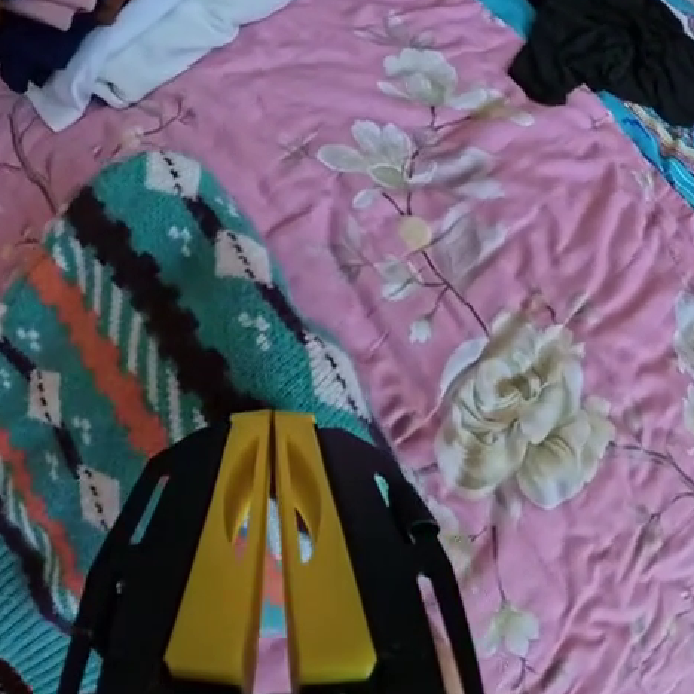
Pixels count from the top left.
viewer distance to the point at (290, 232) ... 37.4 centimeters
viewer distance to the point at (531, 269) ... 39.8 centimeters
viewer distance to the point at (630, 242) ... 41.8 centimeters
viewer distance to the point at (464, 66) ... 45.7 centimeters
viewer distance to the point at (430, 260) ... 39.0 centimeters
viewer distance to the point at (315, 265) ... 37.1 centimeters
